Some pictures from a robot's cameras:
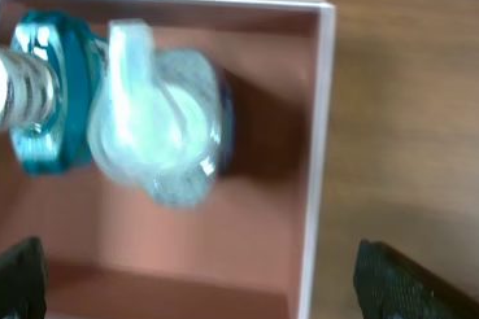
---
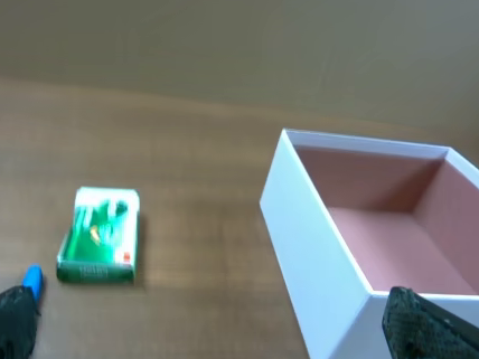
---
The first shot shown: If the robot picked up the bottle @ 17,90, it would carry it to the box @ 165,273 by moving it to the right in the frame.
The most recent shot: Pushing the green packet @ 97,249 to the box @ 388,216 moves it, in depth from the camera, farther
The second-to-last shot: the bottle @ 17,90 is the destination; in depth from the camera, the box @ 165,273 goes closer
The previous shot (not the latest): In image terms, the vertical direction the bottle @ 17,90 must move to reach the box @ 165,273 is down.
